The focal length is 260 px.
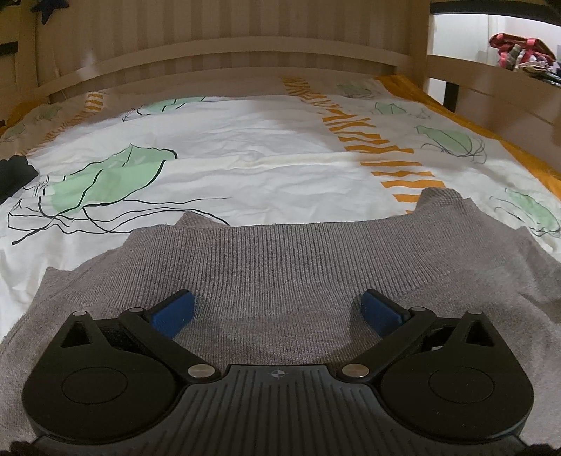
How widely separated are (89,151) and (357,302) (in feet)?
1.858

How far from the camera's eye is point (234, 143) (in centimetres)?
39.4

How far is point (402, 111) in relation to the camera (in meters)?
0.639

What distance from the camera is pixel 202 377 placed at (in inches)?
2.25

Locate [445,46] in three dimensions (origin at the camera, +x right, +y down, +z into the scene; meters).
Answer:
(0.823, -0.909, 0.809)

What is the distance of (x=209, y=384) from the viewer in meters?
0.055

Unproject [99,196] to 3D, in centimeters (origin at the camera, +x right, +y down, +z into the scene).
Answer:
(-21.8, -4.6, 26.7)

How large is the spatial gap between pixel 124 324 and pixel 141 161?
367mm

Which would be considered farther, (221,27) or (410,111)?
(221,27)

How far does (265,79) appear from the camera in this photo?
0.871 meters

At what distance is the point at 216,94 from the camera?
0.731 meters

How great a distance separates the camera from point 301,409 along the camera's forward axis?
48 mm

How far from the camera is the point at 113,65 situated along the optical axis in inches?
30.97

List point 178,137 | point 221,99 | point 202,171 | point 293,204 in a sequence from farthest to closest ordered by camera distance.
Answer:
point 221,99, point 178,137, point 202,171, point 293,204

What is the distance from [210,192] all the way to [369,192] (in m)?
0.174

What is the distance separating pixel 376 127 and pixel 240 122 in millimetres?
277

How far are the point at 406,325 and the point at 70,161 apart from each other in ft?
1.953

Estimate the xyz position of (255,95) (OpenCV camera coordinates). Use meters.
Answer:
(-0.063, -0.421, 0.713)

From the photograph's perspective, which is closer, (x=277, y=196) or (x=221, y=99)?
(x=277, y=196)

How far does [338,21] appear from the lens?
0.832 meters

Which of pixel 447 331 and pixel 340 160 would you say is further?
pixel 340 160

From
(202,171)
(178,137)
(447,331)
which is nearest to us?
(447,331)

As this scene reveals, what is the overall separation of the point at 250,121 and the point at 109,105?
73.3cm
